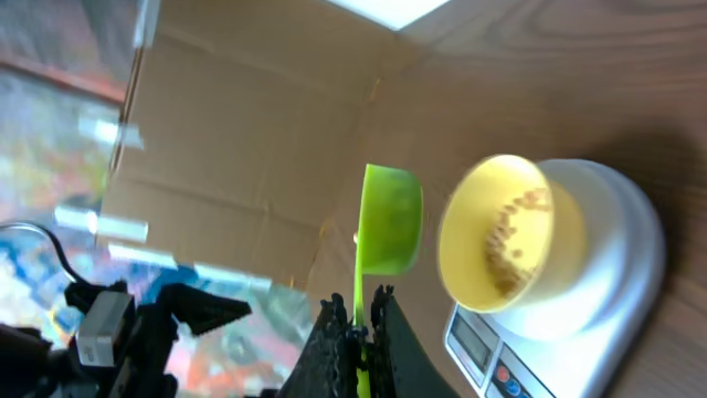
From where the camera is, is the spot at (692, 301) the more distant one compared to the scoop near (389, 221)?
yes
